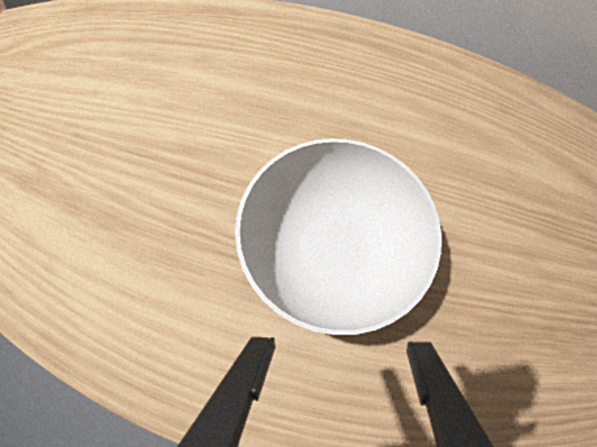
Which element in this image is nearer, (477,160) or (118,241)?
(118,241)

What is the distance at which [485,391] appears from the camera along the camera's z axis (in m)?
0.219

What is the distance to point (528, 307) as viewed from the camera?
0.803 ft

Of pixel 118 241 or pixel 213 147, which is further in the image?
pixel 213 147

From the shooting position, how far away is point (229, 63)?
1.141ft

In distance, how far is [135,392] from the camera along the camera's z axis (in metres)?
0.221

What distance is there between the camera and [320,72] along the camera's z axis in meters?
0.343

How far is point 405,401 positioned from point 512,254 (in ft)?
0.572

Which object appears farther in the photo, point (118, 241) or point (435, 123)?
point (435, 123)

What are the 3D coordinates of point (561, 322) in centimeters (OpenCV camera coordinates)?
(25.8, 10.5, 23.7)

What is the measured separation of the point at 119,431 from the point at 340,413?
0.958 m

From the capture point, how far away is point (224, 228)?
27.4 centimetres

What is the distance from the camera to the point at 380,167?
252 millimetres

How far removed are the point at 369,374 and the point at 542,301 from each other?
0.189 meters

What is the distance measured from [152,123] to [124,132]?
3.4cm

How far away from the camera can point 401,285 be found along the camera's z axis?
0.758 ft

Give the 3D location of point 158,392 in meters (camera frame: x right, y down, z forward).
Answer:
(-0.117, 0.136, 0.223)

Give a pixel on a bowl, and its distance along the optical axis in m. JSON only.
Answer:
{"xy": [338, 237], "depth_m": 0.267}
